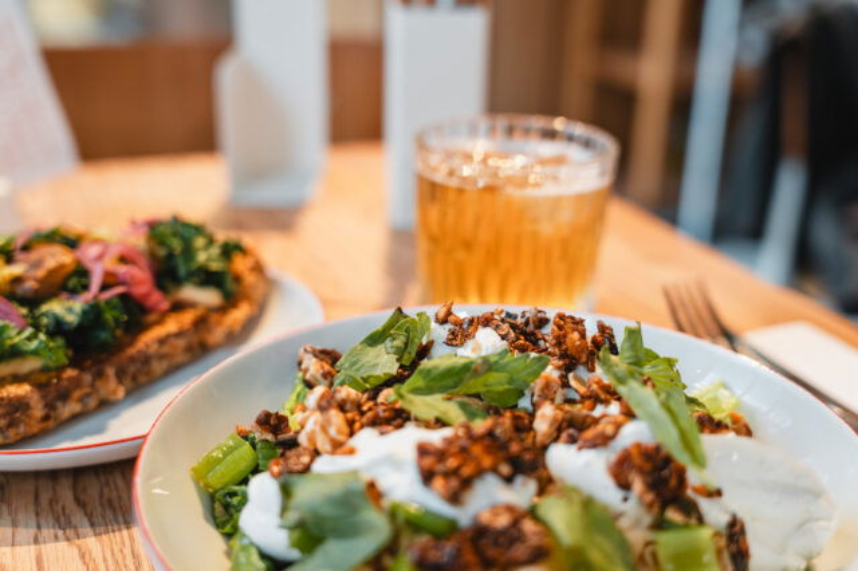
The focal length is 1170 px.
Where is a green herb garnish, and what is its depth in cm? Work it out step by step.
Position in the image: (465, 382)
Opposite edges: (400, 400), (547, 365)
Span in pixels = √((547 - 400)² + (400 - 365)²) = 151 px
Physical span ≈ 4.6 cm
Depth = focal length · physical span / span in pixels = 1170 · 4.6 / 151 = 35.6 cm
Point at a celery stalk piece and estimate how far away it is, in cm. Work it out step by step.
Position in the image: (225, 464)
Opposite edges: (199, 481), (252, 447)
Span in pixels = √((252 - 199)² + (481 - 447)²) = 63 px
Physical span ≈ 2.0 cm
Depth = focal length · physical span / span in pixels = 1170 · 2.0 / 63 = 37.1 cm
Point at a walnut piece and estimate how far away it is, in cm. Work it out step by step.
Position in the image: (650, 476)
Opposite edges: (617, 455), (685, 499)
Span in pixels = √((685 - 617)² + (499 - 455)²) = 81 px
Physical span ≈ 2.2 cm
Depth = focal length · physical span / span in pixels = 1170 · 2.2 / 81 = 31.8 cm
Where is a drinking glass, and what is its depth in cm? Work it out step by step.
Position in the image: (511, 208)
Opposite edges: (420, 272), (613, 138)
Span in pixels = √((613 - 420)² + (272 - 138)²) = 235 px
Physical span ≈ 10.7 cm
Depth = focal length · physical span / span in pixels = 1170 · 10.7 / 235 = 53.3 cm
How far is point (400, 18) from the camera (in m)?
0.642
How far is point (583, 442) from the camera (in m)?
0.326
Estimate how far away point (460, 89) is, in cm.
67.1
